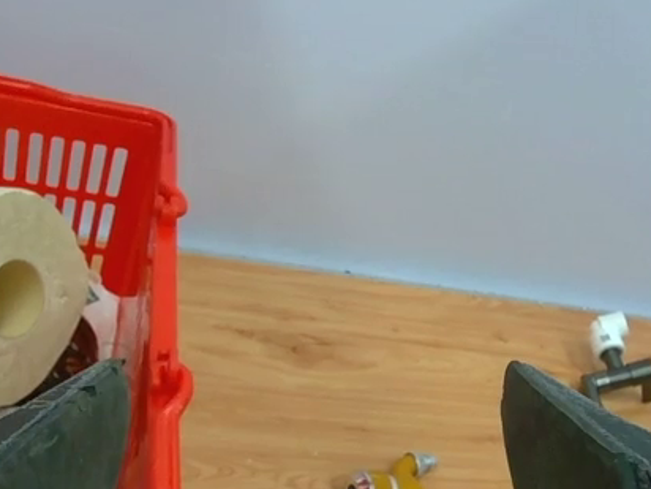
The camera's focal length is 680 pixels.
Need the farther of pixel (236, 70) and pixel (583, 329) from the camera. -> pixel (583, 329)
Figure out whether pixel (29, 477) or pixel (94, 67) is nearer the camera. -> pixel (29, 477)
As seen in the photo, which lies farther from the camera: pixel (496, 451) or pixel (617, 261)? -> pixel (617, 261)
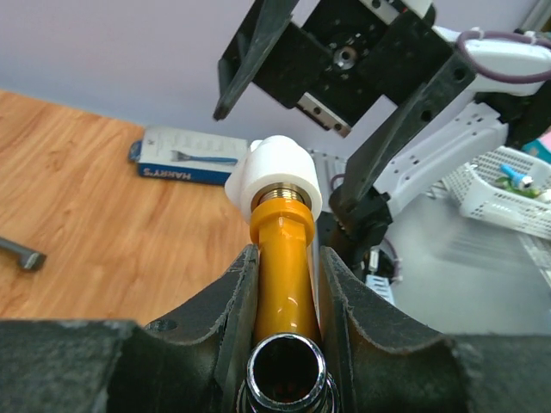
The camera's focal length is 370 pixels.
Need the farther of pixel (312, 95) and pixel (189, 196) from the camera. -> pixel (189, 196)
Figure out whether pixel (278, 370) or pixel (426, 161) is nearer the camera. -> pixel (278, 370)
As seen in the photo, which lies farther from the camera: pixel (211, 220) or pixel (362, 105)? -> pixel (211, 220)
